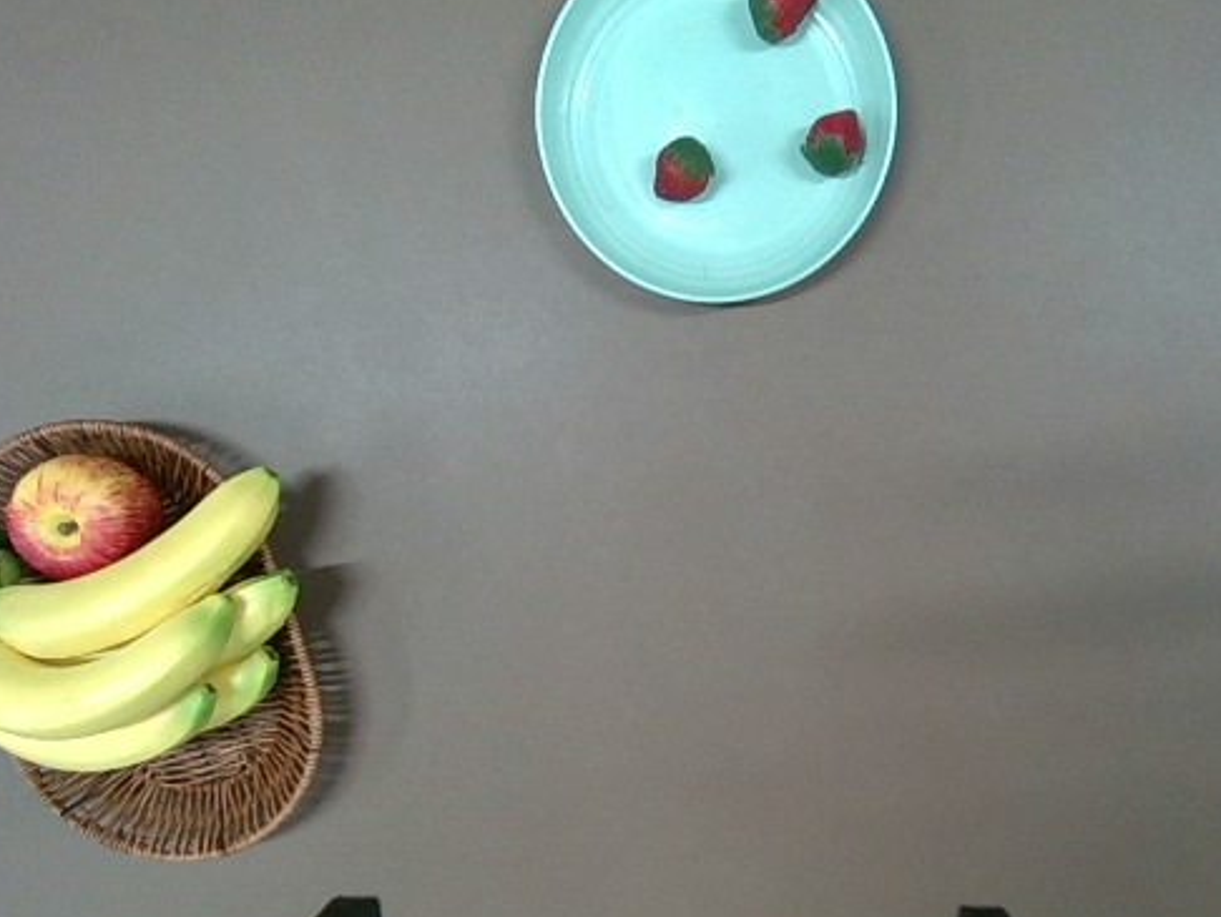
The strawberry seen at column 832, row 144 is roughly 35mm across.
